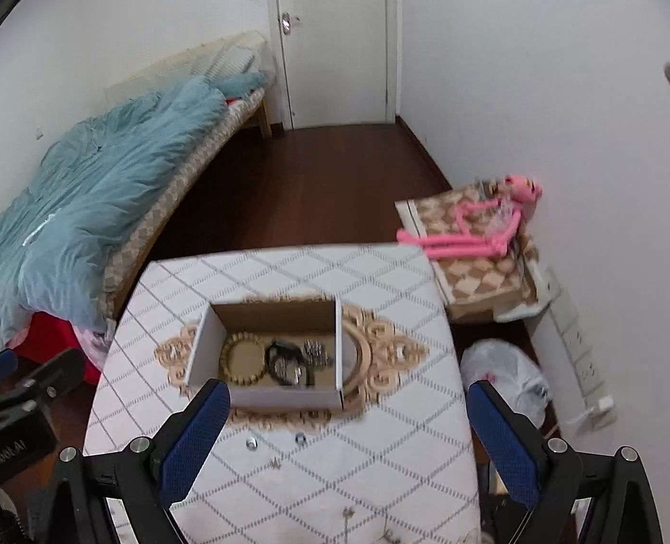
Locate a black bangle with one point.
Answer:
(286, 364)

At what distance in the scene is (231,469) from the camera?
281mm

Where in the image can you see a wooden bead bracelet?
(242, 360)

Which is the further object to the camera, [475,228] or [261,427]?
[475,228]

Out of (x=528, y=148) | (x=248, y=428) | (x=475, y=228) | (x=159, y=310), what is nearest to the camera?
(x=248, y=428)

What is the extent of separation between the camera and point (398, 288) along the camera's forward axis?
1.498ft

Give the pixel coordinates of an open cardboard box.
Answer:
[336, 352]

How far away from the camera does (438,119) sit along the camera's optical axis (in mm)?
1383

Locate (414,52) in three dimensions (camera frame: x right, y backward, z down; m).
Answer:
(0.498, -1.501, -1.467)

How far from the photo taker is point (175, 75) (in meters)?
1.661

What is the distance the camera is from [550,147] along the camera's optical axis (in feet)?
1.877

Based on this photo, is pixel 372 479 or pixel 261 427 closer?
pixel 372 479

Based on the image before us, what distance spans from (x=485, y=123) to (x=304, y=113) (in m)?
1.726

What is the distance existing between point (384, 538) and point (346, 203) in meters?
1.362

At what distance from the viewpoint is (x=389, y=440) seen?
299 millimetres

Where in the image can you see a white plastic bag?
[503,371]

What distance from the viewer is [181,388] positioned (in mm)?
358

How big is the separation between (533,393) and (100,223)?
111.2 centimetres

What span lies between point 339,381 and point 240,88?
1.910 metres

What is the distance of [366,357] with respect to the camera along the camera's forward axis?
14.94 inches

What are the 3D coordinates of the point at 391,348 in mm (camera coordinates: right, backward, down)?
(77, -385, 103)
